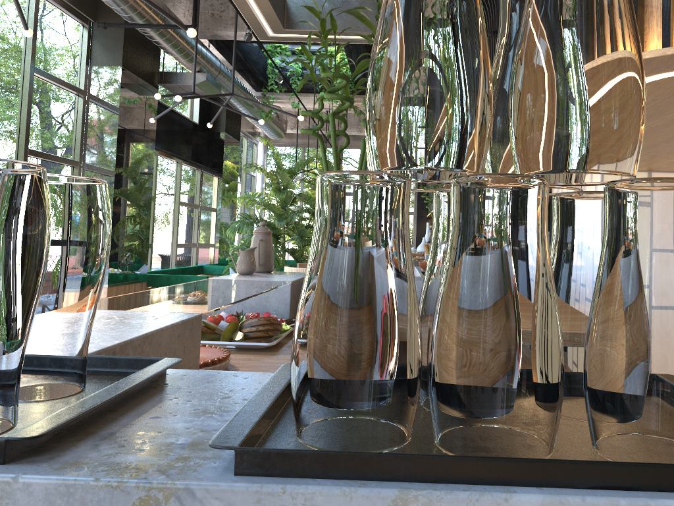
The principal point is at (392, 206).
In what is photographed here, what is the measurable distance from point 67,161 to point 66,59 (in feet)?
3.65

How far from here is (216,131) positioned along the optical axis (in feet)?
35.1

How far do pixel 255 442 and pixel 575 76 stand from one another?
1.17 ft

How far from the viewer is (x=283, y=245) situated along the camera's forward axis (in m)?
10.9

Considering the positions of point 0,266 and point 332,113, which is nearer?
point 0,266

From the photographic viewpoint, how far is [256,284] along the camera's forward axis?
1.96 m

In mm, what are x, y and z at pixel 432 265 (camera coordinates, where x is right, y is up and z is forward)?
(38, -57, 555)

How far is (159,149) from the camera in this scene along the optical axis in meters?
8.74

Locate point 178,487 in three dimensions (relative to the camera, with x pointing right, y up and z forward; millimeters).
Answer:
(-136, -178, 370)

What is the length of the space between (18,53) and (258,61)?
4221 millimetres

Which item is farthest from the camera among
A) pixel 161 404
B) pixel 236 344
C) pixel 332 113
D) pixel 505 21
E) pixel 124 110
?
pixel 124 110

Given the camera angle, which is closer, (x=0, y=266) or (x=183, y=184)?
(x=0, y=266)

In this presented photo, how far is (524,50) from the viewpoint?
46 cm

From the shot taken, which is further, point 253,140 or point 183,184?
point 253,140

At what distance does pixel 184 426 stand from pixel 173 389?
5.0 inches

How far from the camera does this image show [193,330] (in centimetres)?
114

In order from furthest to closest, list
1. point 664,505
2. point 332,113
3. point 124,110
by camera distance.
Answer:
1. point 124,110
2. point 332,113
3. point 664,505

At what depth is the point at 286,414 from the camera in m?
0.52

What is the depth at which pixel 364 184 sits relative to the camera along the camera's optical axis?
0.44 metres

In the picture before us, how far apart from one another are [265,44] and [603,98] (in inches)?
444

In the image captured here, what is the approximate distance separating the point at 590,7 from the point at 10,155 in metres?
6.33

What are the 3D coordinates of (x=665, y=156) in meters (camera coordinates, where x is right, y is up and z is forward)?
(1.92, 0.35, 4.11)

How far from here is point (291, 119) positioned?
14.1 m
